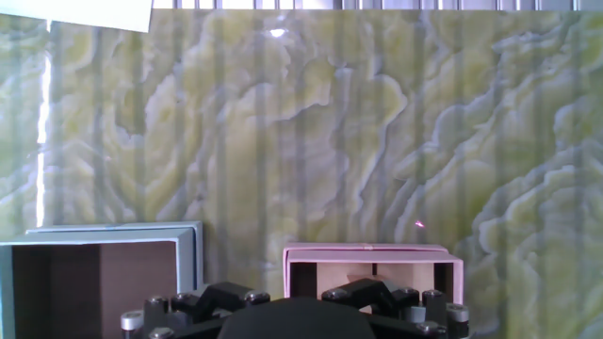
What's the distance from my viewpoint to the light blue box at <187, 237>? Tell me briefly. Depth: 37.7 centimetres.
